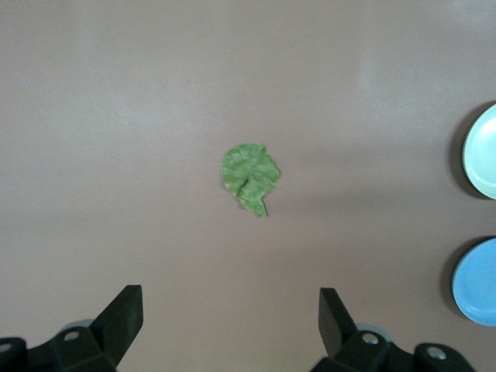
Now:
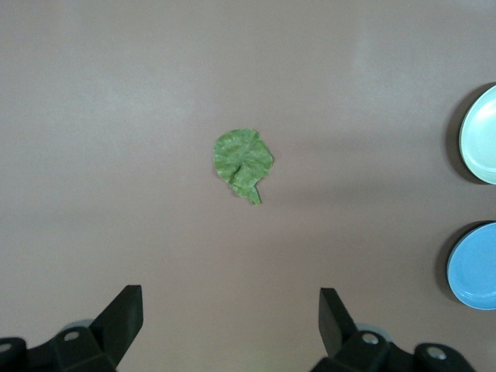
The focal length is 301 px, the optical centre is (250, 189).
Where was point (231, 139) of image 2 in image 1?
[239, 153]
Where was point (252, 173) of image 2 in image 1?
[259, 186]
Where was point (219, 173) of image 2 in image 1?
[227, 186]
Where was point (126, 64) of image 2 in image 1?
[139, 80]
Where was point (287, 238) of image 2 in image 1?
[292, 250]
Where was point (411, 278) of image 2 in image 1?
[416, 292]
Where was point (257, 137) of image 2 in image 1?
[264, 151]
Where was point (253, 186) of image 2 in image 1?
[259, 199]
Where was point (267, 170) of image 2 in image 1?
[274, 183]
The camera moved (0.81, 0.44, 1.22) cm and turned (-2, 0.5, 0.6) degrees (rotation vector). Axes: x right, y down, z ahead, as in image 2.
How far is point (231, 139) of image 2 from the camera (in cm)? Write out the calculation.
Match in image 1: (239, 153)
Lens distortion: small
With the camera's turn undone = (239, 153) rotated by (2, -0.5, -0.6) degrees = (236, 142)
Parallax in x = 236 - 231 = 5 px, too small to triangulate
Depth: about 56.4 cm
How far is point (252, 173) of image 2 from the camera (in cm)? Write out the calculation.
Match in image 1: (259, 186)
Lens distortion: small
With the camera's turn undone = (259, 186) rotated by (2, -0.5, -0.6) degrees = (256, 175)
Parallax in x = 256 - 252 = 4 px, too small to triangulate
Depth: about 57.1 cm
